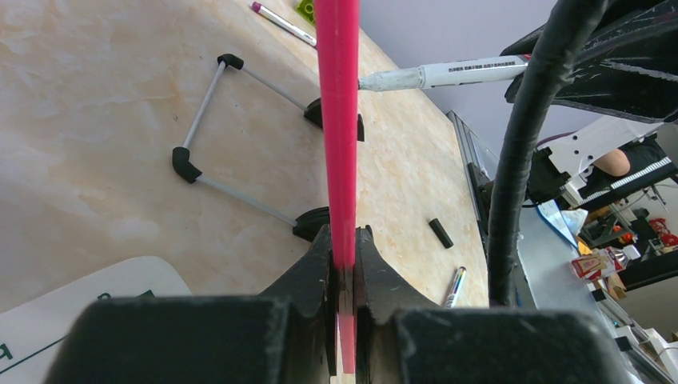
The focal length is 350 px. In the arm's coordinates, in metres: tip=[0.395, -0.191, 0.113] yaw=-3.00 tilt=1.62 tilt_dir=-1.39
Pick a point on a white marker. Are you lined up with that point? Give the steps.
White marker: at (500, 68)
Going straight down, the gripper lands at: (240, 315)
Offset right in the picture ≈ 0.026 m
Offset up in the picture ≈ 0.059 m
Picture right, in the arm's axes = (cos(yaw), sin(yaw)) = (cos(-3.00), sin(-3.00)) = (-0.990, -0.141)
Picture up, in the arm's axes = (-sin(yaw), cos(yaw)) = (0.141, -0.990)
Move = offset right × picture right + offset up × picture up = 0.026 × (-0.990, -0.141) + 0.059 × (0.141, -0.990) = (-0.017, -0.062) m
Target = tip + move = (0.395, -0.191) + (-0.017, -0.062) = (0.378, -0.253) m
Length of the move = √((-0.017)² + (-0.062)²) = 0.064 m
Lined up (within 0.02 m)? 0.064 ≥ 0.02, so no
